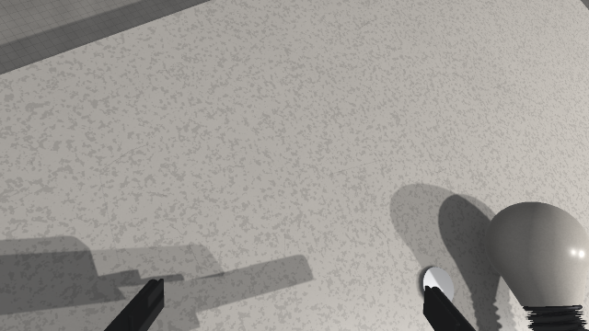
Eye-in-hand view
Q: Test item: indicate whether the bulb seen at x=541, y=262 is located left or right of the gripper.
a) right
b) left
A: a
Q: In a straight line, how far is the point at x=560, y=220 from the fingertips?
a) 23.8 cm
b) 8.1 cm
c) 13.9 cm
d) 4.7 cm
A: c
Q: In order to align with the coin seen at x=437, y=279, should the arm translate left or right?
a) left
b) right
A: b
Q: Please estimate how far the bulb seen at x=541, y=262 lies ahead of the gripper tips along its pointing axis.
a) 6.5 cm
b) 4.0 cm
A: b
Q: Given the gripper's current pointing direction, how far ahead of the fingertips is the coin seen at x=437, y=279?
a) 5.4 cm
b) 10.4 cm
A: a
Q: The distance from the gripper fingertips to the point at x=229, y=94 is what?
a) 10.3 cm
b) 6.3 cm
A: a
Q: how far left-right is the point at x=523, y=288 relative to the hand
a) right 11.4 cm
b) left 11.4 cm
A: a
